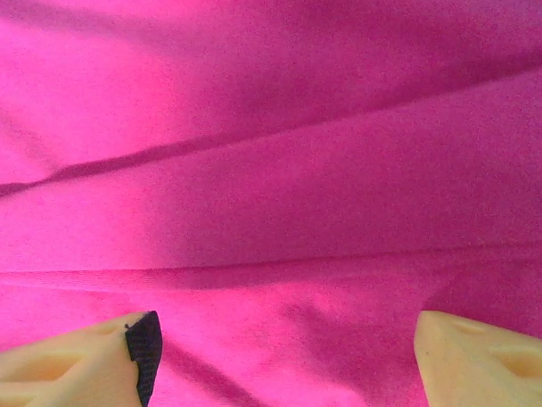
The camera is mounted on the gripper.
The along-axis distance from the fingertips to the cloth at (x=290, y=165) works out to 0.03m.
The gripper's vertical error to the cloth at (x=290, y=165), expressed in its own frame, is 0.04m up.
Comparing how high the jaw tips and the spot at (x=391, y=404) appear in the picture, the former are higher.
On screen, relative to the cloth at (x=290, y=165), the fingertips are lower.
